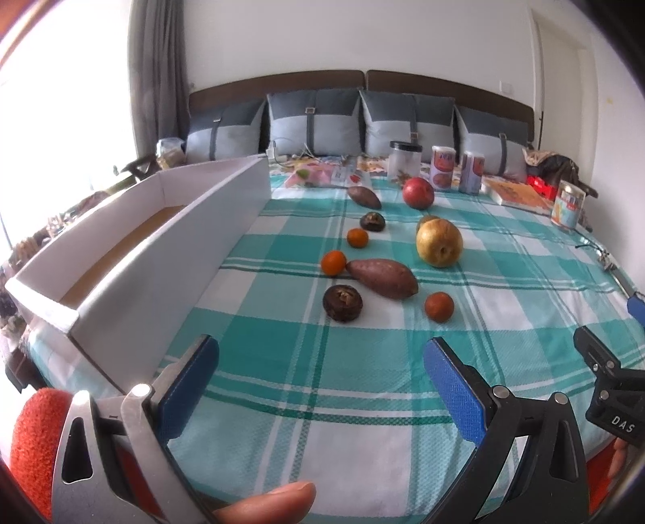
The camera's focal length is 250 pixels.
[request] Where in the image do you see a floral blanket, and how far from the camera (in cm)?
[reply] I can't see the floral blanket here.
[request] Is the point at (226, 69) more in the foreground than the checked bedspread at pixel (504, 290)? Answer yes or no.
[reply] No.
